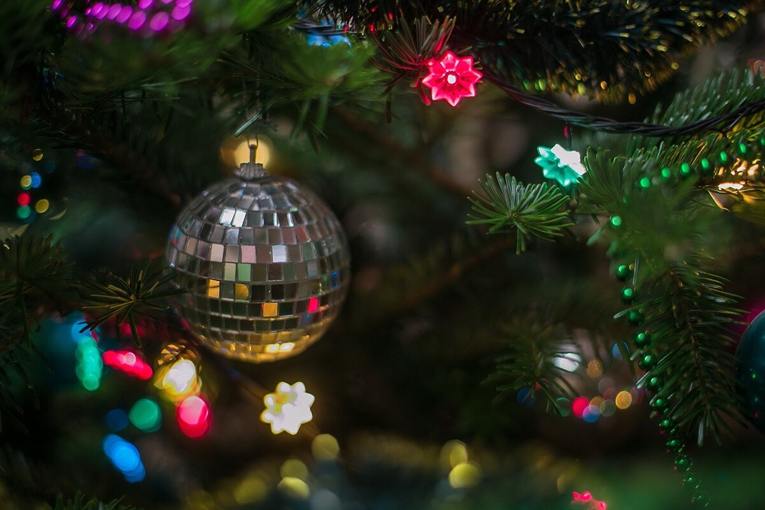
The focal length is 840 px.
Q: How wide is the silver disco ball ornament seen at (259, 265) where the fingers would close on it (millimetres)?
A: Approximately 59 mm.
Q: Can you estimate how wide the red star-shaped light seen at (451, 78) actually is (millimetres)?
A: Approximately 18 mm.
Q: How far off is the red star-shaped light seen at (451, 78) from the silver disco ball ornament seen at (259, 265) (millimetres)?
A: Approximately 87 mm.
